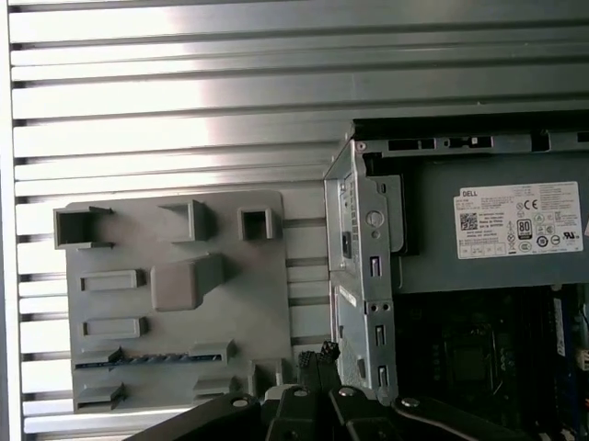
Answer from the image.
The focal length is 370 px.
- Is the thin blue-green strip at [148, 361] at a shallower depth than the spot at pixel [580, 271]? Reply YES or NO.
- NO
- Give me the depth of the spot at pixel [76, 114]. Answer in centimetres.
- 37.4cm
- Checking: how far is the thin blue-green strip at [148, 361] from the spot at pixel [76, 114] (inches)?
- 10.3in
